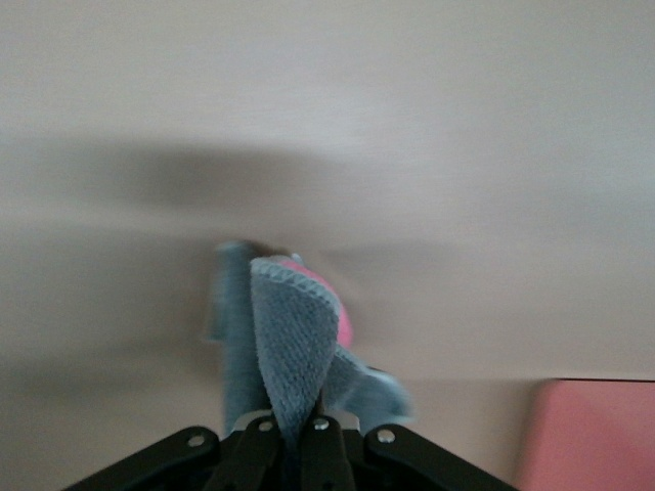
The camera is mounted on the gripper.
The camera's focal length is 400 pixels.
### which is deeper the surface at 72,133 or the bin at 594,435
The bin at 594,435

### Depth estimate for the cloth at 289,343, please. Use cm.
12.7 cm

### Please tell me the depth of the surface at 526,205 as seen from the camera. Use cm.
24.5 cm

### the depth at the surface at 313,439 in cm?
11.0 cm

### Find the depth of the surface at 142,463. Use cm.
9.9 cm

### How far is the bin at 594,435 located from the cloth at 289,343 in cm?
28.1 cm

